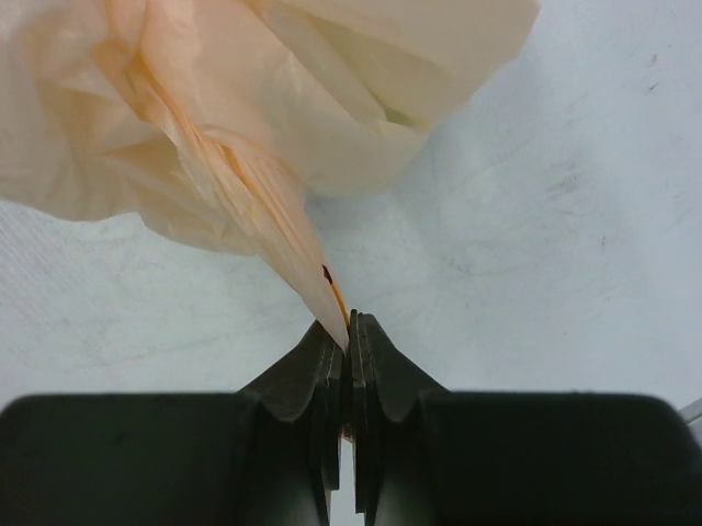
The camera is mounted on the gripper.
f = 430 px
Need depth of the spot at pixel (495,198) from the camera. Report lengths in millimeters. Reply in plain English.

The distance from the camera to the spot at pixel (495,198) is 287mm.

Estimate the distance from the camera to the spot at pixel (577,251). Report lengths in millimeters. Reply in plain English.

The depth of the spot at pixel (577,251) is 304mm.

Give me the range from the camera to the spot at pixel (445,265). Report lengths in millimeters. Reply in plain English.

The estimated depth of the spot at pixel (445,265) from the camera is 297mm.

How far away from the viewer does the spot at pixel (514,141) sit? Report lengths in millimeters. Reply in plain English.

From the lens, the spot at pixel (514,141) is about 277mm away.

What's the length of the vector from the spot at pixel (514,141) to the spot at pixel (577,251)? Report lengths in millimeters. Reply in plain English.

The 3D distance between the spot at pixel (514,141) and the spot at pixel (577,251) comes to 93mm.

